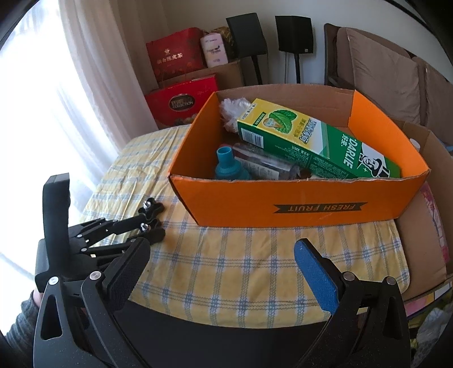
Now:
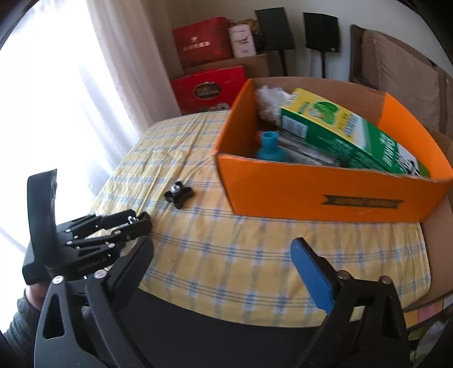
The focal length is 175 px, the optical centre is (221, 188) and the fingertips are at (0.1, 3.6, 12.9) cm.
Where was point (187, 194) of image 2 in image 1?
[158, 209]
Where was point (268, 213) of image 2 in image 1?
[228, 223]
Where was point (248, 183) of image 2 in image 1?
[201, 199]
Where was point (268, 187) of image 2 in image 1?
[219, 201]
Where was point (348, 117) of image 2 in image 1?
[305, 123]
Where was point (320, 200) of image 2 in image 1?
[273, 210]
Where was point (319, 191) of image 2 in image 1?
[269, 202]
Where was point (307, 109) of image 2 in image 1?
[263, 120]
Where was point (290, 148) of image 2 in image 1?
[249, 159]
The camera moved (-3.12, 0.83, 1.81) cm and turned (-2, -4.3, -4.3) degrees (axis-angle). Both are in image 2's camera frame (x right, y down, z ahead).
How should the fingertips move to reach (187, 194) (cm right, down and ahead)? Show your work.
Same point in image 1: (158, 209)
Lens distortion: too large to triangulate
Depth by eye: about 24.0 cm
Right of the camera = (x - centre x) * depth / focal length = (187 - 221) * 24.0 / 175 = -4.7 cm
Down from the camera = (y - centre y) * depth / focal length = (194 - 188) * 24.0 / 175 = 0.8 cm
From the fingertips = (right, down, depth) - fingertips = (-4.7, 0.8, 24.0) - (0.1, 3.6, 12.9) = (-4.8, -2.8, 11.1) cm
Would the fingertips close on that exact spot? no
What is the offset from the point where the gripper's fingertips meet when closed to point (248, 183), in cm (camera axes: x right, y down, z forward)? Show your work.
Same point in image 1: (201, 199)
Lens distortion: small
With the camera's turn undone = (201, 199) rotated by (2, 4.3, 4.3) degrees = (214, 192)
Shift in x = 214 - 248 = -34 px
Pixels from centre = 214 - 221 = -7 px
Depth = (focal length * move right - pixels from centre * move ahead) / shift = (175 * (-3.12) - (-7) * 1.81) / (-34) = (-546 - (-12.67)) / (-34) = -533.33 / (-34) = 15.7 cm
Right of the camera = (x - centre x) * depth / focal length = (248 - 221) * 15.7 / 175 = 2.4 cm
Down from the camera = (y - centre y) * depth / focal length = (183 - 188) * 15.7 / 175 = -0.4 cm
From the fingertips = (right, down, depth) - fingertips = (2.4, -0.4, 15.7) - (0.1, 3.6, 12.9) = (2.3, -4.0, 2.8) cm
Would the fingertips close on that exact spot? no
